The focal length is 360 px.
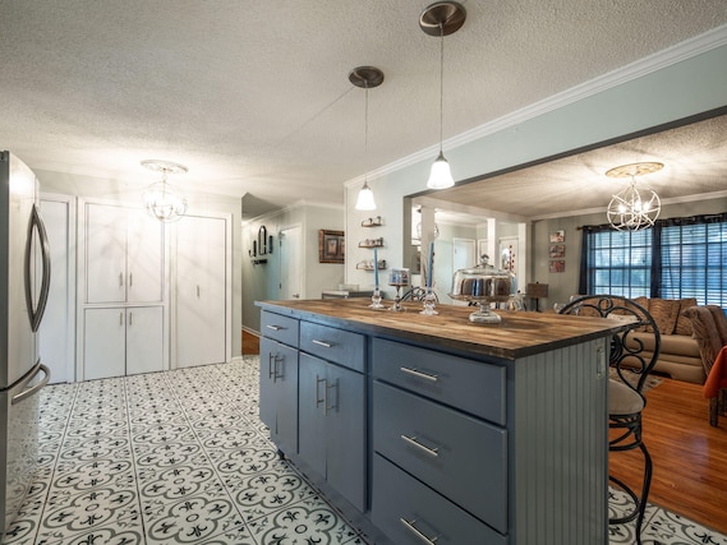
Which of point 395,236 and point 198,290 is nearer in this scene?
point 395,236

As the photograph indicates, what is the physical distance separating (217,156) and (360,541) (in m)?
3.38

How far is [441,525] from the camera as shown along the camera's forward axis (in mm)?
1166

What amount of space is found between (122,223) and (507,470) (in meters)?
4.76

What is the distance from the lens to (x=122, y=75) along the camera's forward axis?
218 centimetres

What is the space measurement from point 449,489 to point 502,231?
7598 mm

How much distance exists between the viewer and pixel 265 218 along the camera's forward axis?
729 centimetres

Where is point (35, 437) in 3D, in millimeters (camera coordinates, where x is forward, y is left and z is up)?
(2078, 1827, -919)

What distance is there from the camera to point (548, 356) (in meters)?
1.10

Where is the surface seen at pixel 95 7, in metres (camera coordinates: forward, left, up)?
(1.63, 1.17, 1.17)

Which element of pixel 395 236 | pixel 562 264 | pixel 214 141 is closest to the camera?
pixel 214 141

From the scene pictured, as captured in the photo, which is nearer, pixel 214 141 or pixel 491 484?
pixel 491 484

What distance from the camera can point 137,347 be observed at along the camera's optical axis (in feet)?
14.4

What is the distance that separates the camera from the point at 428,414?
1.20m

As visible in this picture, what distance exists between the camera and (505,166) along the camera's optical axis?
273 centimetres

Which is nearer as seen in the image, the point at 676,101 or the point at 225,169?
the point at 676,101

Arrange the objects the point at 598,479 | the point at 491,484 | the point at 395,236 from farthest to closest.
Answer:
the point at 395,236 → the point at 598,479 → the point at 491,484

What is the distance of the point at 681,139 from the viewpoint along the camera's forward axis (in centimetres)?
296

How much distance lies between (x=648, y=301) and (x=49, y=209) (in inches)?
294

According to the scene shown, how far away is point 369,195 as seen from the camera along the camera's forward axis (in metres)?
2.54

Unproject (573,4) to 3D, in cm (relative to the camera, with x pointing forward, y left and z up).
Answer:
(154, -91, 116)

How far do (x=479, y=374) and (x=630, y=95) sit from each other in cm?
202

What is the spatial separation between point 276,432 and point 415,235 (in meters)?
4.64
